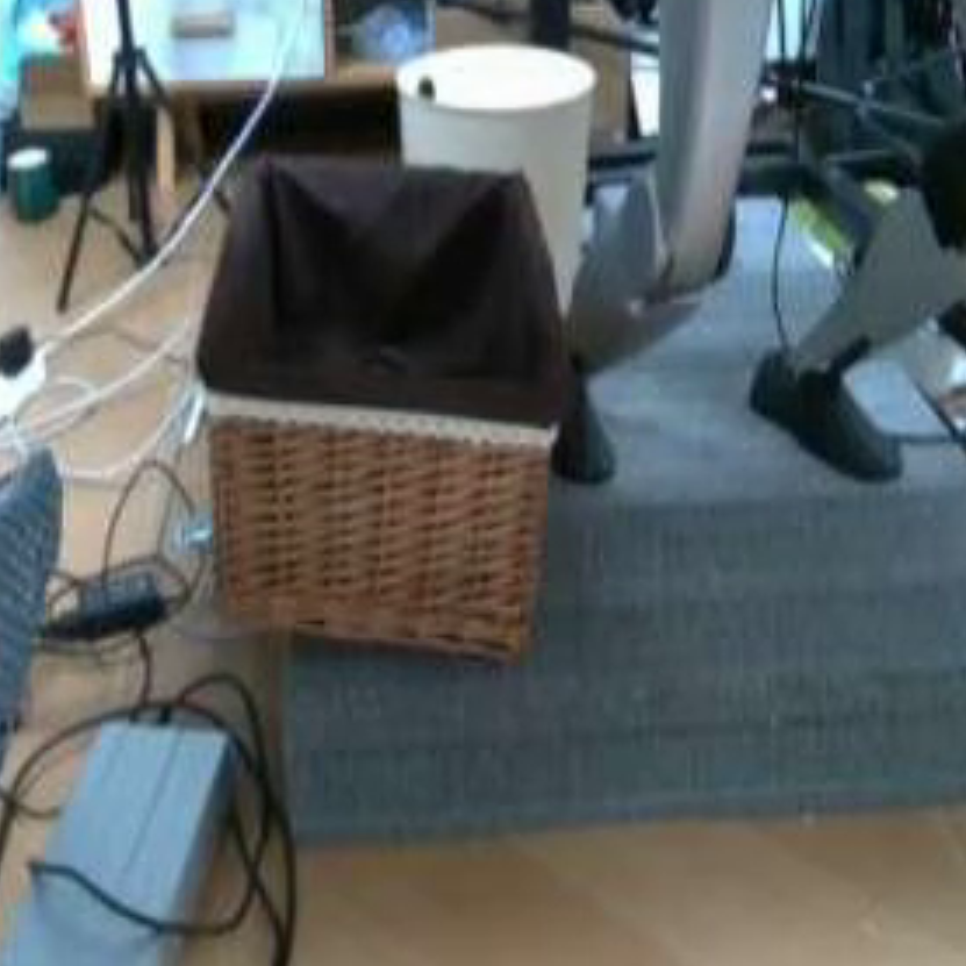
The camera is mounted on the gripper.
Q: How much does the wicker basket at pixel (x=371, y=524) measure along its longest side?
(A) 0.29 m
(B) 0.56 m
(C) 0.15 m
(D) 0.08 m
A: A
Q: Which is further off, the wicker basket at pixel (x=371, y=524) or the white lid at pixel (x=479, y=78)?
(A) the white lid
(B) the wicker basket
A: A
